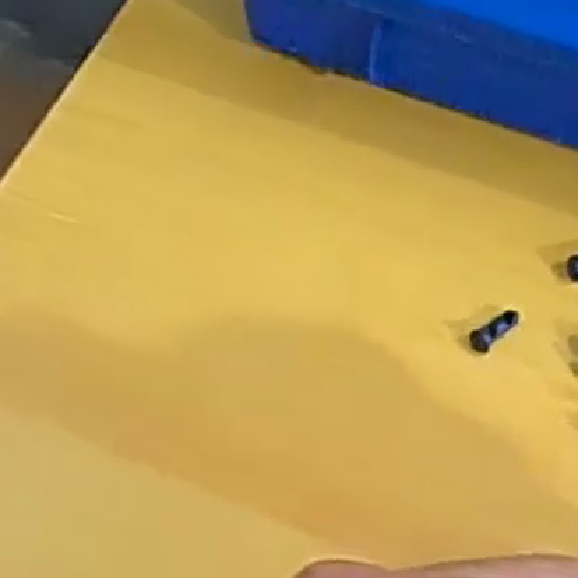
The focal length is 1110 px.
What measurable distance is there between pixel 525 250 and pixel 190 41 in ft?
0.436

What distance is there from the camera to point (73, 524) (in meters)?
0.292

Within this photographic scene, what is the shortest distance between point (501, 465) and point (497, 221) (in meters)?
0.083

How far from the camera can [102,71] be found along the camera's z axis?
1.220 ft

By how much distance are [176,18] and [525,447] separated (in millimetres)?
187

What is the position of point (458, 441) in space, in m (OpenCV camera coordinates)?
(0.048, 0.043, 0.309)

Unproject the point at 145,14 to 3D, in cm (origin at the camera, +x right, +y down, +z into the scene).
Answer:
(-4.9, -9.4, 38.4)

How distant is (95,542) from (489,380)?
0.118 meters

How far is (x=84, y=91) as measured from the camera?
369 mm

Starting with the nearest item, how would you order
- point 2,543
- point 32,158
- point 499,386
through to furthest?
point 2,543 → point 499,386 → point 32,158

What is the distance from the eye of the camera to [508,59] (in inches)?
13.26

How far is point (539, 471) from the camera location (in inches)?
11.98

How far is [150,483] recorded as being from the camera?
29.9 centimetres

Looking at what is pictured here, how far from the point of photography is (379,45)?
1.141 feet

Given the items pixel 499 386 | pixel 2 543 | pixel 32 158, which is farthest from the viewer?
pixel 32 158

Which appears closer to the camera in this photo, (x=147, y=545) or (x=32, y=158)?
(x=147, y=545)

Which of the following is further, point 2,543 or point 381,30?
point 381,30

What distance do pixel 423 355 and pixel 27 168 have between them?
0.136 metres

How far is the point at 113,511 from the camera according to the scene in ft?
0.967

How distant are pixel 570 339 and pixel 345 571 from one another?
150 millimetres

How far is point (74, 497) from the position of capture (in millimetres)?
295

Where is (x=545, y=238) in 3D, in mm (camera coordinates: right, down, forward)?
(80, -16, 344)

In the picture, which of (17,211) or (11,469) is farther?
(17,211)
